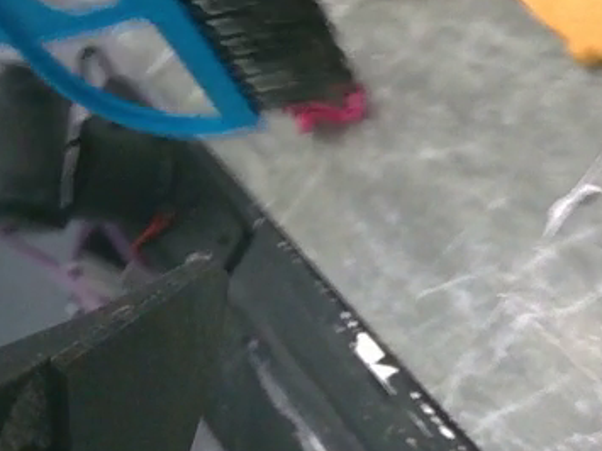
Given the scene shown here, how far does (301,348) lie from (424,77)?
168 millimetres

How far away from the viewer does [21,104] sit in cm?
42.7

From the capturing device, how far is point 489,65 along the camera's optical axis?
0.368 meters

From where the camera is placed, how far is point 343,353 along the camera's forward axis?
1.350ft

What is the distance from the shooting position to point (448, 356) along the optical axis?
0.366 meters

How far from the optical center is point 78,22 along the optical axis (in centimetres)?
19.7

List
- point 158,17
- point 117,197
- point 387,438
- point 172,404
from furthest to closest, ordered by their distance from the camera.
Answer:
point 117,197
point 387,438
point 158,17
point 172,404

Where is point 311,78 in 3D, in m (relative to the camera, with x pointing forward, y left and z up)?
(0.200, -0.003, 0.039)

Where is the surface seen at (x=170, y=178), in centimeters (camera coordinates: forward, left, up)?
(51.1, 8.2, 3.1)

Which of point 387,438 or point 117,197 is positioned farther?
point 117,197

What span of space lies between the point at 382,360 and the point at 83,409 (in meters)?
0.300

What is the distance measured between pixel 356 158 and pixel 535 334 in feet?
0.482

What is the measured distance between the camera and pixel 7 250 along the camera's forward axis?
66.7cm

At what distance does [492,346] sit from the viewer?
13.75 inches

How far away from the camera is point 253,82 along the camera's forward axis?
20.3 cm

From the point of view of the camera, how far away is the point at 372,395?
39.5 centimetres

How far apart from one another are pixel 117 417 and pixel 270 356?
0.335 metres

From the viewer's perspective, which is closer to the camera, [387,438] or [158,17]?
[158,17]

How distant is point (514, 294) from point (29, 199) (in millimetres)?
259

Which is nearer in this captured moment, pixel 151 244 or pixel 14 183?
pixel 14 183

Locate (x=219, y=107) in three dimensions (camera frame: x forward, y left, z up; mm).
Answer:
(211, 21, 33)

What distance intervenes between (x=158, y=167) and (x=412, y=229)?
19.1 cm

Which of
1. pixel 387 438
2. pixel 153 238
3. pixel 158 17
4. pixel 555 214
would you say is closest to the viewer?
pixel 158 17
